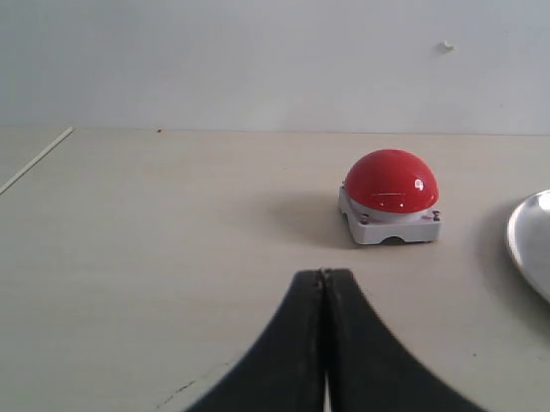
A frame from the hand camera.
Q: Would a 20 centimetres advance of the TCP along its approach vector fall short of the red button? Answer yes or no.
A: yes
Q: Left or right of the claw is the red button?
A: right
